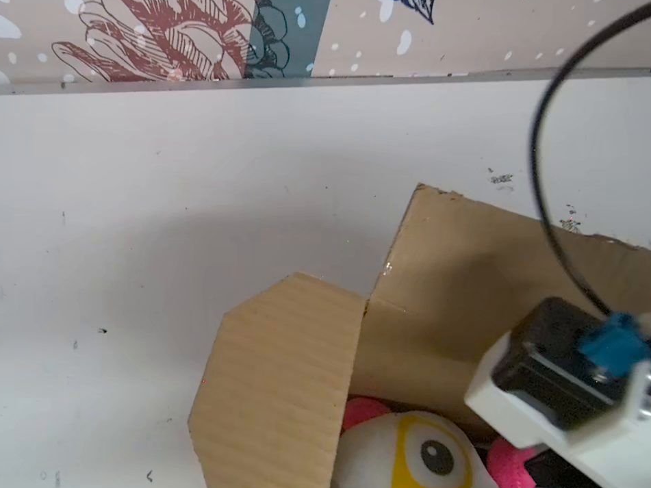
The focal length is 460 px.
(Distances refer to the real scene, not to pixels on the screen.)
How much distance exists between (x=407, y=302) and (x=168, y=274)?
219 millimetres

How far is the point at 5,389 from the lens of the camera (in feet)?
0.979

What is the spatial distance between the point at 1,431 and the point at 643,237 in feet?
2.197

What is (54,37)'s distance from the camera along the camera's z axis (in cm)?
44.5

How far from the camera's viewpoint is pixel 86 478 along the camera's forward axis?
0.292 meters

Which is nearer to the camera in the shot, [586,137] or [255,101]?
[255,101]

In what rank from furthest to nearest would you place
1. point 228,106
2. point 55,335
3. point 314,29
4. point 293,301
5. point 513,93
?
1. point 513,93
2. point 314,29
3. point 228,106
4. point 55,335
5. point 293,301

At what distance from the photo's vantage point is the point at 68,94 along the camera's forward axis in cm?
45.1

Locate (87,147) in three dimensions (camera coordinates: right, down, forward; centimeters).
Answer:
(-23.8, -9.2, 42.7)

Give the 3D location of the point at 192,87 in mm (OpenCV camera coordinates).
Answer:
(-157, -171, 526)

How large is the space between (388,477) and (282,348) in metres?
0.128

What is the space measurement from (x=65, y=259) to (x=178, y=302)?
0.107m

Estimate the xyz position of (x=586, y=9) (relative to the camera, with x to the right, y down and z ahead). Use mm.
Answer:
(311, -271, 697)

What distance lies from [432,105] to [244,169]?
0.263 metres

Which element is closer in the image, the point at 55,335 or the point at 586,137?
the point at 55,335

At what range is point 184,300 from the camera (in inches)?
15.17

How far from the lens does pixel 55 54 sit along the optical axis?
45.7 cm

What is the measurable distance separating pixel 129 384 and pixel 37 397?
7.0 centimetres

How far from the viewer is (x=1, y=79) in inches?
17.68

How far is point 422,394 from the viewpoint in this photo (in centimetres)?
34.2

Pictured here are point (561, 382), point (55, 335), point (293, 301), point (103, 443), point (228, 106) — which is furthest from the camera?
point (228, 106)

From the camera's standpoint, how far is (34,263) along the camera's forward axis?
35.2 cm

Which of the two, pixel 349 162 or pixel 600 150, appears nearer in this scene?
pixel 349 162
